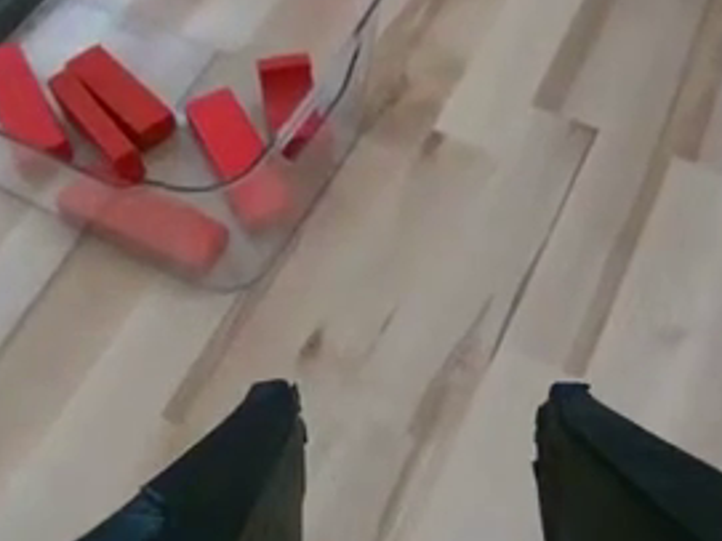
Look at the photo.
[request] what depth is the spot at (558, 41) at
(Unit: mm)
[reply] 542 mm.
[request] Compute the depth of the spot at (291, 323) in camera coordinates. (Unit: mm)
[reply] 441 mm.
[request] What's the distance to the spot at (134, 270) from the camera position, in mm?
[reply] 456 mm.
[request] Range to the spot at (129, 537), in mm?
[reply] 67 mm.
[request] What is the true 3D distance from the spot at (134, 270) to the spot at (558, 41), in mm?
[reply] 296 mm.
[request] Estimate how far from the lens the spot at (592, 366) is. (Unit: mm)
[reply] 430 mm.
